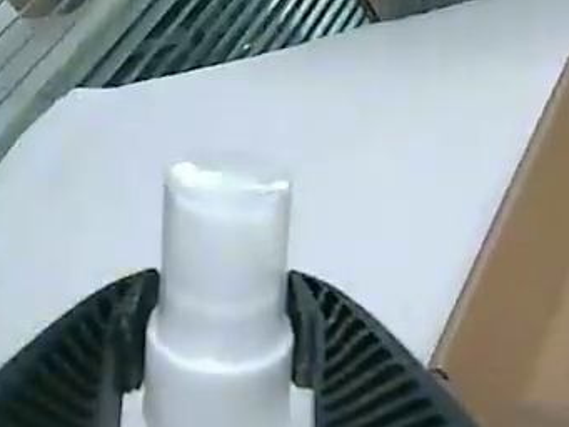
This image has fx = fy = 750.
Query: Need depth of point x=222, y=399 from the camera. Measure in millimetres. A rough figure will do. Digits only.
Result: 117
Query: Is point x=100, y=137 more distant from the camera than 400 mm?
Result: Yep.
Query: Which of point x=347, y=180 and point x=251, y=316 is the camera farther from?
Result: point x=347, y=180
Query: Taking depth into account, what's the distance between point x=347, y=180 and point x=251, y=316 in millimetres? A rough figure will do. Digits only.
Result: 298
